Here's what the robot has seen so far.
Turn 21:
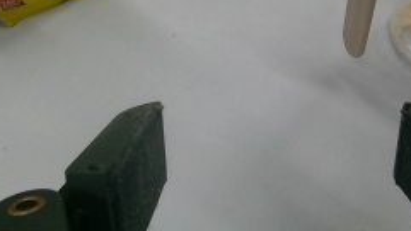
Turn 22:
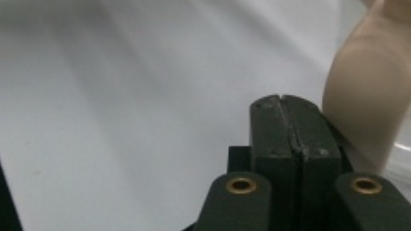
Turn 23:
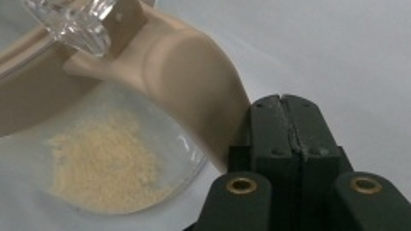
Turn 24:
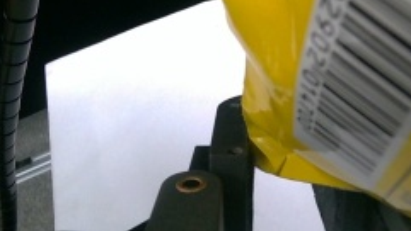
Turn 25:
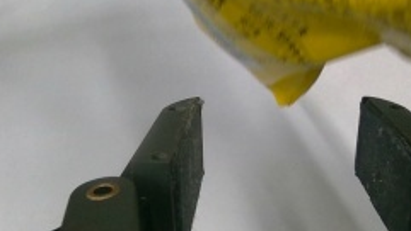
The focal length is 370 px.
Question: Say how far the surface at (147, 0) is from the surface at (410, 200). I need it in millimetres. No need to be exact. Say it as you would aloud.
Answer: Two hundred fifteen millimetres.

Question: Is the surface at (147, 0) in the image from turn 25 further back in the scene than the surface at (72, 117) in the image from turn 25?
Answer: Yes.

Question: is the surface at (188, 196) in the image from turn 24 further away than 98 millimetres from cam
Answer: No.

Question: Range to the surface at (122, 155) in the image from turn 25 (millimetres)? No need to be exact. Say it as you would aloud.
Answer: One hundred eighty-one millimetres.

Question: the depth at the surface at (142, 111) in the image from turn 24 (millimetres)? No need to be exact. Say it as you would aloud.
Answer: Three hundred seventeen millimetres.

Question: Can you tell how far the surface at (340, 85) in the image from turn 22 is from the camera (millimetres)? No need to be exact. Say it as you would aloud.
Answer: Eighty-four millimetres.

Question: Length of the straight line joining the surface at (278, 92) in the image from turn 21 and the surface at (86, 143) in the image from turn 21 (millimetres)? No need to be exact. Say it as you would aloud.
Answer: One hundred six millimetres.

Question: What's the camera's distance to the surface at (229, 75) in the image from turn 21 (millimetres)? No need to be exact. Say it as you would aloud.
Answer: Two hundred ten millimetres.

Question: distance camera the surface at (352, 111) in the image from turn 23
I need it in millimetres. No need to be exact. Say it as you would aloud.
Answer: One hundred forty-nine millimetres.

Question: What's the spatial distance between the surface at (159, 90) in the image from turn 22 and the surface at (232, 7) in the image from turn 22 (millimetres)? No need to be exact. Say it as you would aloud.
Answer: Sixty-nine millimetres.

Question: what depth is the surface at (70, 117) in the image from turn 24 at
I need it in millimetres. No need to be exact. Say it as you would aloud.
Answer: Three hundred thirty-seven millimetres.

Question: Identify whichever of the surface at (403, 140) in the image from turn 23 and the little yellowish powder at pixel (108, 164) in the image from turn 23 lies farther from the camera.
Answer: The little yellowish powder at pixel (108, 164) in the image from turn 23.

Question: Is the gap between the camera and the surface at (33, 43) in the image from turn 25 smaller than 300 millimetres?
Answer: Yes.

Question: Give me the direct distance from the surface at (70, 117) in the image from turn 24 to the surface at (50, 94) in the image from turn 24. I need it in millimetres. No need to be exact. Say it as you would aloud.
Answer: Forty-eight millimetres.

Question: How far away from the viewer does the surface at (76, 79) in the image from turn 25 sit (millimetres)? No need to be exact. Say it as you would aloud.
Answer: Two hundred seventeen millimetres.

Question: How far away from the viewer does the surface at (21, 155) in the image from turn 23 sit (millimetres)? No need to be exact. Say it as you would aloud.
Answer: One hundred eighty-seven millimetres.

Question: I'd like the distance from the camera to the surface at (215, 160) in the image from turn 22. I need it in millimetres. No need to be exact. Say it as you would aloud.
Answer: One hundred sixty-five millimetres.

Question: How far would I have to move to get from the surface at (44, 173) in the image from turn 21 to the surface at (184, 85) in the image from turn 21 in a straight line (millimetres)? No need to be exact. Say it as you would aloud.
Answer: Eighty-five millimetres.

